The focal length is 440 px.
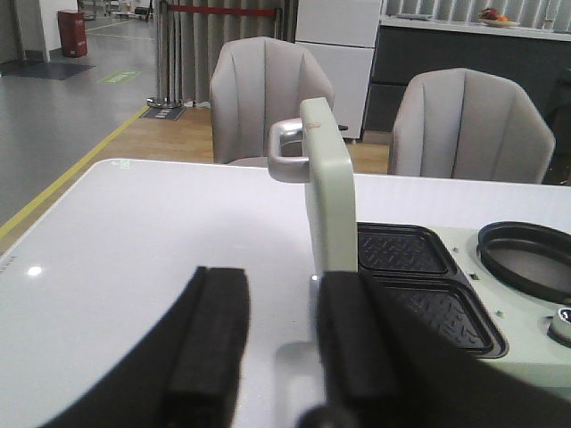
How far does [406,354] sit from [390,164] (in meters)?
1.325

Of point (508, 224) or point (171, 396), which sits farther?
point (508, 224)

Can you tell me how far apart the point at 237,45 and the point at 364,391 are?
176.1 centimetres

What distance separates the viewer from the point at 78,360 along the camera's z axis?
448mm

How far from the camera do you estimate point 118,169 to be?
877 millimetres

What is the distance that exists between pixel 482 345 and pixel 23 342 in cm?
46.9

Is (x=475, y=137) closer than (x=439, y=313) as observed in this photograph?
No

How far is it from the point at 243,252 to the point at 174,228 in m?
0.126

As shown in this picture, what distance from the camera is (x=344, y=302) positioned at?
3.87 inches

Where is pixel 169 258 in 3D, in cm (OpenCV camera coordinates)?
(-16.5, 9.1, 62.1)

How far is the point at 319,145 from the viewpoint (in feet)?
1.217

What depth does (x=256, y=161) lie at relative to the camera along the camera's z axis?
1770 millimetres

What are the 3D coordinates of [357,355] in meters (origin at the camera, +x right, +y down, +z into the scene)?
(0.013, 0.030, 0.082)

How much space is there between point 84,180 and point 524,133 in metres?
1.222

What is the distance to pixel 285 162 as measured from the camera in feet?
1.249

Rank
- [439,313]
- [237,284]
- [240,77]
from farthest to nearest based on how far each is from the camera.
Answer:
[240,77], [439,313], [237,284]

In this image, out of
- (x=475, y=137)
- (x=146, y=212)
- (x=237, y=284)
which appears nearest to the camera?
(x=237, y=284)

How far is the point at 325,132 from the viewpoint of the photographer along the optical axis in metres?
0.402

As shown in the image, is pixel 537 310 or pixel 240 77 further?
pixel 240 77

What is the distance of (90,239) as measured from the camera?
0.649 meters

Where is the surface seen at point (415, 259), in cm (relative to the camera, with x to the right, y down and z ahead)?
(16.5, 8.3, 56.2)

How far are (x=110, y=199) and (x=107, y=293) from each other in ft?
0.857

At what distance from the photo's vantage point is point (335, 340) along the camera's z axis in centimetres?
8.8
